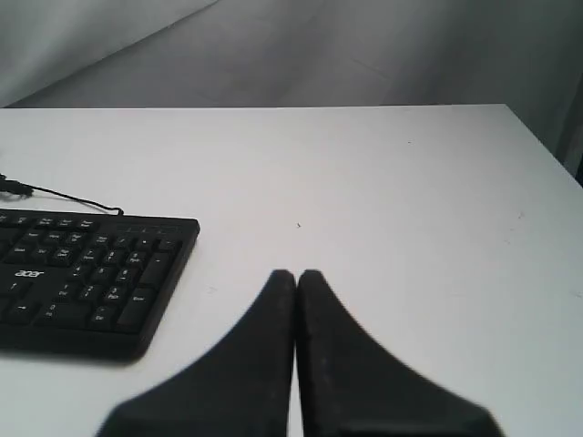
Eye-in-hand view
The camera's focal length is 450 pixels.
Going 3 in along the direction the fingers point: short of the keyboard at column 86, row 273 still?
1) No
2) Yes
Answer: 2)
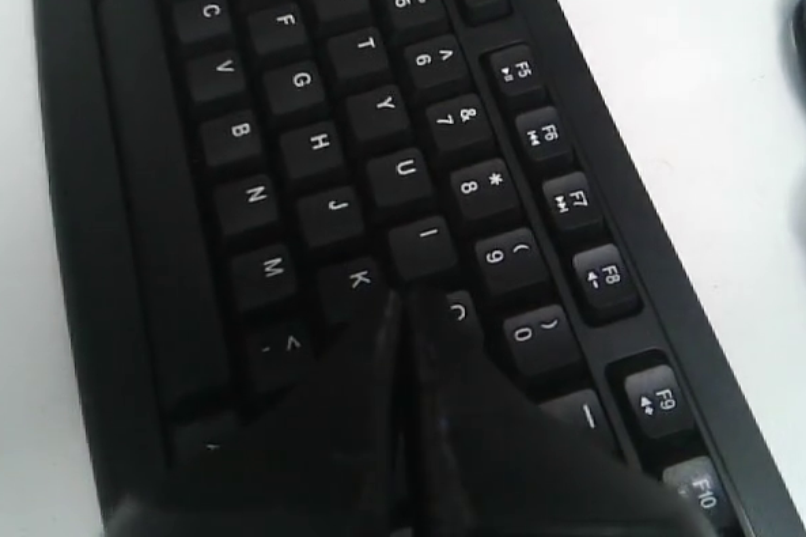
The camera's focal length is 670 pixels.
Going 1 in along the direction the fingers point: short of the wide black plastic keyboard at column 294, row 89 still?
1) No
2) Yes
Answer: 2)
